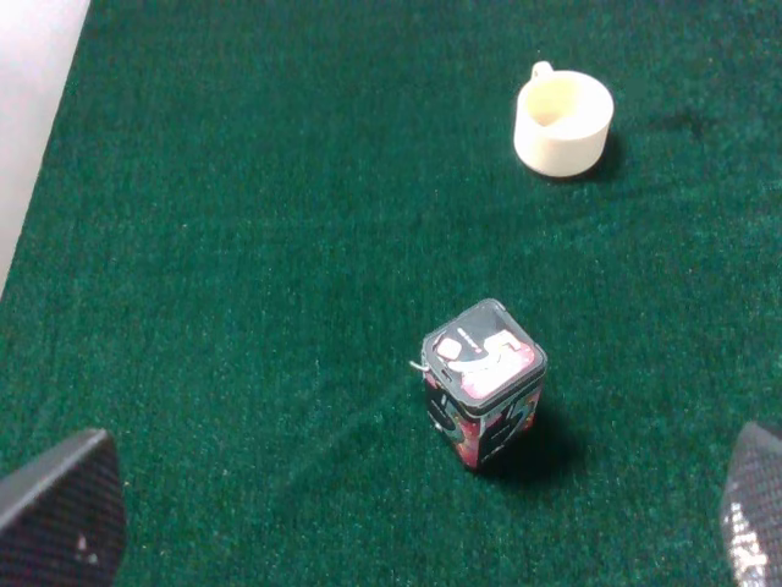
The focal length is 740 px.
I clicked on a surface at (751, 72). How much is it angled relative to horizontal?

approximately 0°

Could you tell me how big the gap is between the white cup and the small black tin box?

approximately 0.146 m

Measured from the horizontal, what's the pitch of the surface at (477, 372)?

approximately 2°

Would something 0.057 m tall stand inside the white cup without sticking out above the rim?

nope

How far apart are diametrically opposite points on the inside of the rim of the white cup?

approximately 0.049 m

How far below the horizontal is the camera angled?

approximately 58°

